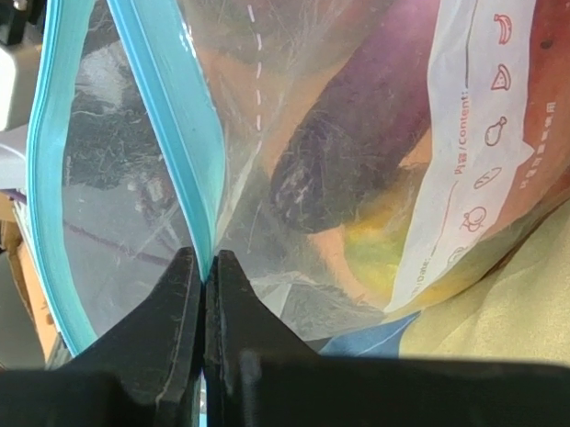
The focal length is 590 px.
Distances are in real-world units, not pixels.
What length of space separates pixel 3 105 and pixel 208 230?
16.2cm

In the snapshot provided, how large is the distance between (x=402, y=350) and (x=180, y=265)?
21.4 cm

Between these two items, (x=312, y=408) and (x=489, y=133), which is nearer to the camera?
(x=312, y=408)

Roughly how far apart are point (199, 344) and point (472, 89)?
0.122 metres

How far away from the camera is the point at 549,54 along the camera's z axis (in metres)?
0.187

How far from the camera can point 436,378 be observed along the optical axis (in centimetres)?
3.5

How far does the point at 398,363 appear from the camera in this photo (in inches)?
1.41

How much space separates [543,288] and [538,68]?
8.2 cm

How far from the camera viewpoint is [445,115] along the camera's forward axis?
0.183 meters

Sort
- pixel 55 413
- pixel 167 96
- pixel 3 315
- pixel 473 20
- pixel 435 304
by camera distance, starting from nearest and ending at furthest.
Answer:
pixel 55 413 → pixel 167 96 → pixel 473 20 → pixel 435 304 → pixel 3 315

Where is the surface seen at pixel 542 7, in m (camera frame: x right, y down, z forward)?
(0.073, -0.059, 0.178)

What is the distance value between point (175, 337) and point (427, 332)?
224 millimetres

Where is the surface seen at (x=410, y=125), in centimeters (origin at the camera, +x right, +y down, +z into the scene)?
(3.6, -2.6, 18.1)

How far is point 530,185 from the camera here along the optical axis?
0.716 ft

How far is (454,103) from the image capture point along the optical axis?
0.182 m

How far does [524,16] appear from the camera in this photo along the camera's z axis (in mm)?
177

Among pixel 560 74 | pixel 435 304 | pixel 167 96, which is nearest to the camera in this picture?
pixel 167 96

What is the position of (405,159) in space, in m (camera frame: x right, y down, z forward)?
(0.036, -0.017, 0.187)

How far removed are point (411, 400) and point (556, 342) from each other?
0.654 ft

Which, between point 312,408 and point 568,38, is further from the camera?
point 568,38

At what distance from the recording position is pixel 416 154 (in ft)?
0.614

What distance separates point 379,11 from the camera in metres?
0.164

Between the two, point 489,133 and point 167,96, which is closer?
point 167,96
